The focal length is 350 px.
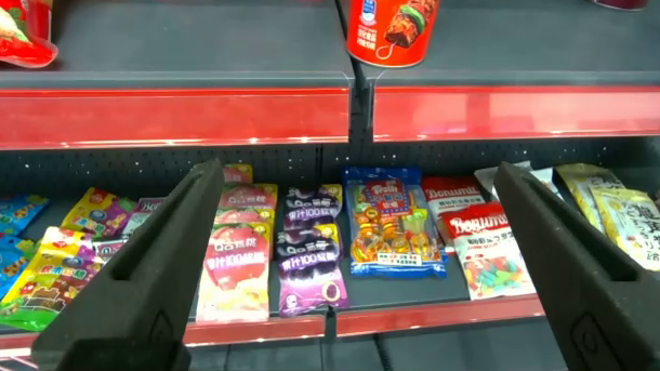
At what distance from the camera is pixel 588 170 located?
78.5cm

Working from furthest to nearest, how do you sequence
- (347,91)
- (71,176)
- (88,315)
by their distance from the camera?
(71,176)
(347,91)
(88,315)

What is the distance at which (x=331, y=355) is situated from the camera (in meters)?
0.888

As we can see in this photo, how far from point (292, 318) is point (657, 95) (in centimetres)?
50.5

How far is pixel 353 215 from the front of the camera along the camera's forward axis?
641mm

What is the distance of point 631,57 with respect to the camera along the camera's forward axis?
0.285 meters

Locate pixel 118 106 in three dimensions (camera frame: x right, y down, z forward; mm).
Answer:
(-145, -54, 242)

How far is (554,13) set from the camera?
353 millimetres

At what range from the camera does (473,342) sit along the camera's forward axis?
3.074 feet

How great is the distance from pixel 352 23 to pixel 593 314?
245 millimetres

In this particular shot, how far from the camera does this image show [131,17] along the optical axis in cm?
31.6

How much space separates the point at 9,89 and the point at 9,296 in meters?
0.466

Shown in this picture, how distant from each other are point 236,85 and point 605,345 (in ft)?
0.770

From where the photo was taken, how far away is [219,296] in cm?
55.5

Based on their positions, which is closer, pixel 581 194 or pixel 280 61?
pixel 280 61

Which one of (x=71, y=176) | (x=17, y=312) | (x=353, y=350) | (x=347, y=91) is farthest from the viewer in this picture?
(x=353, y=350)

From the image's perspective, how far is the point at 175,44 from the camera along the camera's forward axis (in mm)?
279

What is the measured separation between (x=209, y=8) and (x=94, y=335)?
1.129ft

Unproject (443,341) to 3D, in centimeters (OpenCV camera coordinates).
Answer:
(30.4, 42.1, 93.2)

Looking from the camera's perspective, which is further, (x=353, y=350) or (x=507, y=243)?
(x=353, y=350)

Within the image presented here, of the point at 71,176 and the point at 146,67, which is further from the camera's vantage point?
the point at 71,176

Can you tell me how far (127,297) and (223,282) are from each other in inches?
20.69

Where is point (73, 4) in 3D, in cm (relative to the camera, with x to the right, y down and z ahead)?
(-23.9, -16.8, 32.9)
